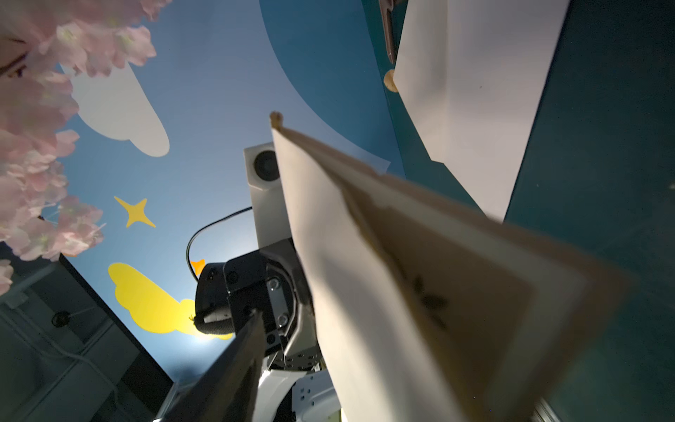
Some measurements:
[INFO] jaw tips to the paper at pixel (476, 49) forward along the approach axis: 14.8 cm
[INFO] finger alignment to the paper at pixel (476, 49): 10.5 cm right, then 10.2 cm up
